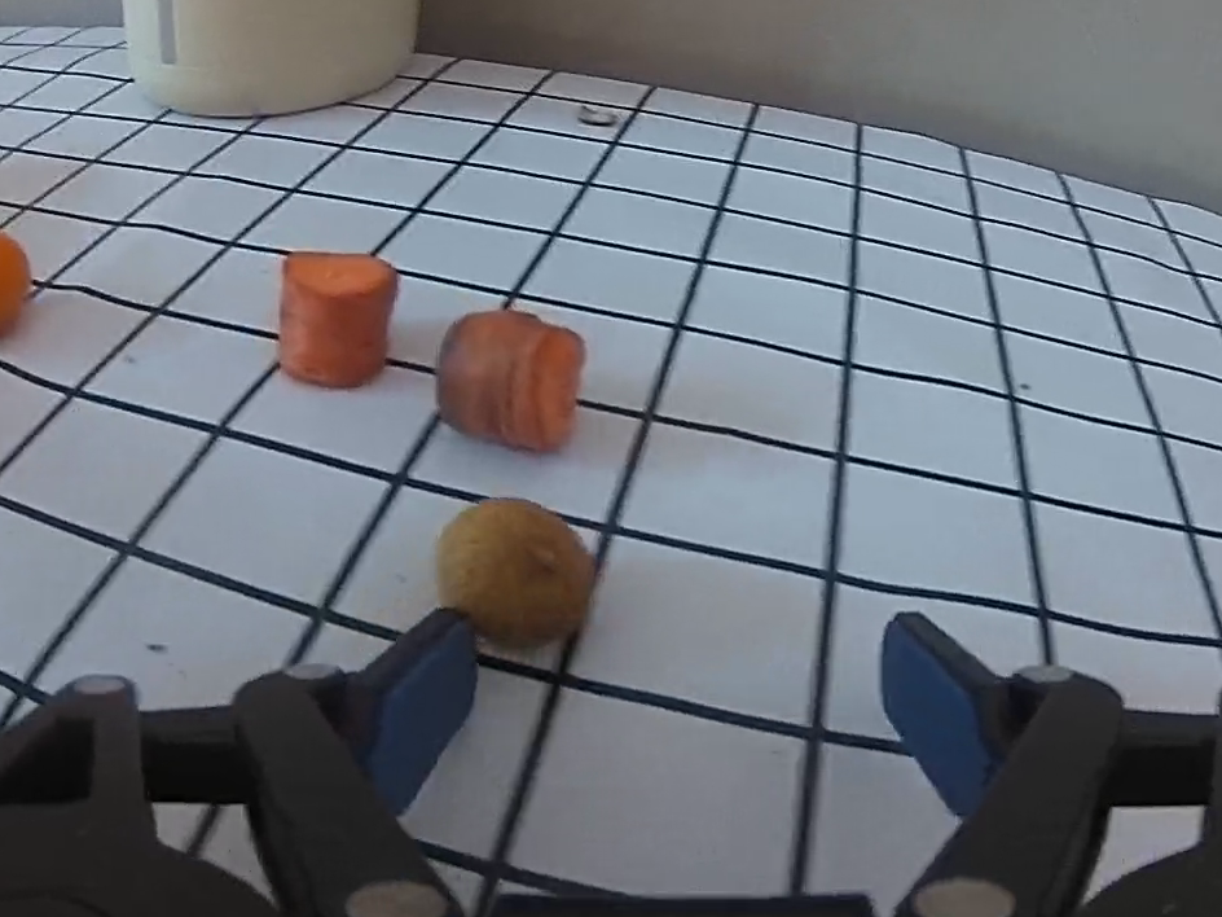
| the small yellow-brown fruit est. width | 29 mm |
| the tiny crumb distance from lens | 385 mm |
